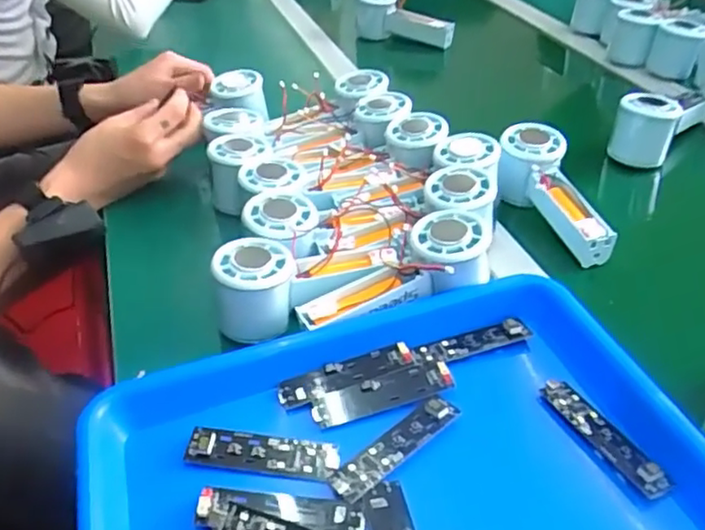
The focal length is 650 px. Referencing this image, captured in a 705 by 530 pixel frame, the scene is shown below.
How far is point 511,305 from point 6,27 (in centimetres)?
97.0

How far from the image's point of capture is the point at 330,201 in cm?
56.1

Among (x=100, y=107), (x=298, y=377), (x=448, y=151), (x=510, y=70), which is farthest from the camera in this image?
(x=510, y=70)

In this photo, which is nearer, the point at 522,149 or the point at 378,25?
the point at 522,149

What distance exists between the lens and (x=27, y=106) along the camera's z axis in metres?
0.753

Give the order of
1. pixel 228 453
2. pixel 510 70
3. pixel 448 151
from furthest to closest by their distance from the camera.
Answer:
pixel 510 70 → pixel 448 151 → pixel 228 453

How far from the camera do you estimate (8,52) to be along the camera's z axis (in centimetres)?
106.5

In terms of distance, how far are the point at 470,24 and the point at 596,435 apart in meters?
1.166

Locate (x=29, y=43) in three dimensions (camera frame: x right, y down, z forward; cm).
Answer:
(-54.4, -37.2, 109.9)

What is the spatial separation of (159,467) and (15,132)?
1.790ft

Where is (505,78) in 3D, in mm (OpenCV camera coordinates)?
(312, -380, 1333)

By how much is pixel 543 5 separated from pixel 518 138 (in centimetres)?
72.1

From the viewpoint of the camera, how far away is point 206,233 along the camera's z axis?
623mm

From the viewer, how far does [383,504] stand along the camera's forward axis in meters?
0.367

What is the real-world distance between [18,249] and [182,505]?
320 mm

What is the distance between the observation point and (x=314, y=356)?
0.442 metres

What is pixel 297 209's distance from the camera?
0.511 m

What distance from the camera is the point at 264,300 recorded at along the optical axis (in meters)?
0.459

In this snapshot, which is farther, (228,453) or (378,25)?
(378,25)

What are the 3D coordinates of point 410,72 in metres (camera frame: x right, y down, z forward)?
(0.088, -0.290, 0.981)

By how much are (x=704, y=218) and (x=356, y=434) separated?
0.558 meters

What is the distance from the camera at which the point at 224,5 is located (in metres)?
1.170

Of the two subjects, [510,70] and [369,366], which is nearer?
[369,366]
